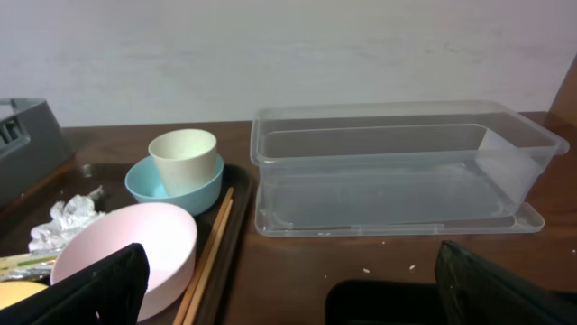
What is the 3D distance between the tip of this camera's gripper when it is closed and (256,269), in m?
0.21

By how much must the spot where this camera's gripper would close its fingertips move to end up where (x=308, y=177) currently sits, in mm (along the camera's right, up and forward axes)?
(23, 19, 201)

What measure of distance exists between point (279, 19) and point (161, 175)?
13.77 inches

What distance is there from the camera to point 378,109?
1.251ft

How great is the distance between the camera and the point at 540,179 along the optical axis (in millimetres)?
408

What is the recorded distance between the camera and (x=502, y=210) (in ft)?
1.09

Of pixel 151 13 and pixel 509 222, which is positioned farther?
pixel 151 13

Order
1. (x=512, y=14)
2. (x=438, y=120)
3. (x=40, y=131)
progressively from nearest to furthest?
1. (x=438, y=120)
2. (x=40, y=131)
3. (x=512, y=14)

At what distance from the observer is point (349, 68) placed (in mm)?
556

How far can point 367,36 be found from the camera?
0.53 m

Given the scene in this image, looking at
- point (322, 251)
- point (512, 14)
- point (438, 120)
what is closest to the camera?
point (322, 251)

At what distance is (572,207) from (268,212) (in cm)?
37.3

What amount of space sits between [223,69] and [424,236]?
1.463 ft

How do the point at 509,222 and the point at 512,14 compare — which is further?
the point at 512,14

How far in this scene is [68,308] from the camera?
63mm

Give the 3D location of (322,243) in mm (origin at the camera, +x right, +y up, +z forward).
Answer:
(40, -90, 321)

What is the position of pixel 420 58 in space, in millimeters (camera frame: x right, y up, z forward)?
(252, 192, 544)

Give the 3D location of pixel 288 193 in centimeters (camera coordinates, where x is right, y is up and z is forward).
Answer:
(0.3, -3.4, 31.1)

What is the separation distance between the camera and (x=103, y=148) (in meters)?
0.53

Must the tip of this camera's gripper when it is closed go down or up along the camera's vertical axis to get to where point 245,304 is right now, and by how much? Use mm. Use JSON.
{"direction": "down", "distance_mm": 94}

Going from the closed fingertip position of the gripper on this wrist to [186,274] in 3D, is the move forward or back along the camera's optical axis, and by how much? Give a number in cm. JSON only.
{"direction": "forward", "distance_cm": 15.7}

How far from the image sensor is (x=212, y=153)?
0.33 metres

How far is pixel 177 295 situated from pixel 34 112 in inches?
15.78

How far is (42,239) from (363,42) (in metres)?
0.55

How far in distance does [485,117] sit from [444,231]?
17.0 centimetres

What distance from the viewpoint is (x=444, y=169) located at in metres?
0.30

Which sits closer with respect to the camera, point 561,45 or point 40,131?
point 40,131
